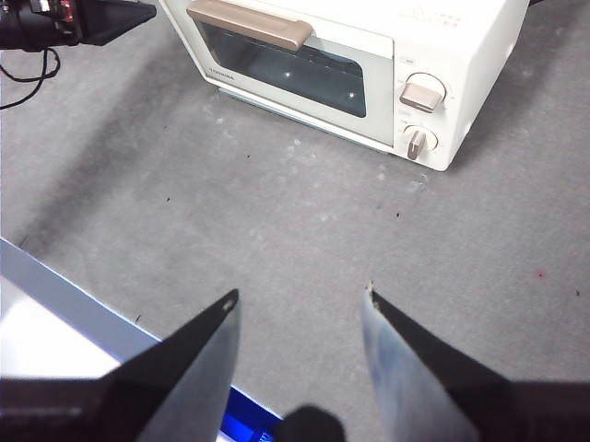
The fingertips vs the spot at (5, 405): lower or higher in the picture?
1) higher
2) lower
1) higher

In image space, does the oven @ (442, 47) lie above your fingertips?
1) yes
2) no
1) yes

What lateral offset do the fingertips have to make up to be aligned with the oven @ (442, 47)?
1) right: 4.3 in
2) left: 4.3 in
1) right: 4.3 in

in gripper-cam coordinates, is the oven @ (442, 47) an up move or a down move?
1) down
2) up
2) up

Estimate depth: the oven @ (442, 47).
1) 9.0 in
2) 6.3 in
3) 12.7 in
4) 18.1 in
3) 12.7 in

